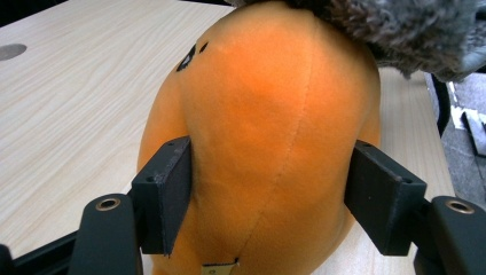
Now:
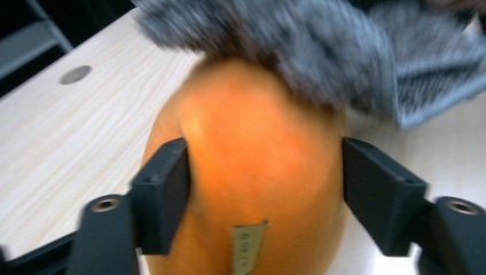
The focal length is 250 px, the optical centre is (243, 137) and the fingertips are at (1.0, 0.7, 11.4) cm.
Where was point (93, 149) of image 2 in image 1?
[24, 135]
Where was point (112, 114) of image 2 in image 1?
[53, 97]
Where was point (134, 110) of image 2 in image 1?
[81, 96]
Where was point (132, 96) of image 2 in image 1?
[79, 81]
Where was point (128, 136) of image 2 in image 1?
[71, 123]
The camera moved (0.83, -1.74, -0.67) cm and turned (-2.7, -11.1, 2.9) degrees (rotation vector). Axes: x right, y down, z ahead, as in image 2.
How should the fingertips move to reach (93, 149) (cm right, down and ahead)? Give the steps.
In image 1: (24, 135)
Lens distortion: small
Corrected for the turn = (24, 135) rotated by (2.7, 11.1, -2.9) degrees = (98, 133)
Parallax in y = 133 - 149 = -16 px
Pixels from centre = 133 - 137 = -4 px
Depth = (focal length * move down - pixels from centre * move ahead) / parallax = (250 * (-1.74) - (-4) * (-0.67)) / (-16) = (-435 - 2.68) / (-16) = -437.68 / (-16) = 27.4 cm
Right of the camera ≈ -16.6 cm
Down from the camera ≈ 1.3 cm
From the fingertips = (right, down, depth) - fingertips = (-16.6, 1.3, 27.4) - (1.0, 0.7, 11.4) = (-17.6, 0.6, 16.0) cm
Between the fingers? no
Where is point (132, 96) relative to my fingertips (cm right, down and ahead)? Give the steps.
In image 1: (79, 81)
Lens distortion: small
Corrected for the turn = (79, 81) rotated by (2.7, 11.1, -2.9) degrees = (137, 81)
Parallax in y = 81 - 96 = -15 px
Pixels from centre = 81 - 137 = -56 px
Depth = (focal length * move down - pixels from centre * move ahead) / parallax = (250 * (-1.74) - (-56) * (-0.67)) / (-15) = (-435 - 37.52) / (-15) = -472.52 / (-15) = 31.5 cm
Right of the camera = (x - centre x) * depth / focal length = (132 - 243) * 31.5 / 250 = -14.0 cm
Down from the camera = (y - centre y) * depth / focal length = (96 - 137) * 31.5 / 250 = -5.2 cm
From the fingertips = (right, down, depth) - fingertips = (-14.0, -5.2, 31.5) - (1.0, 0.7, 11.4) = (-15.0, -5.9, 20.1) cm
Between the fingers? no
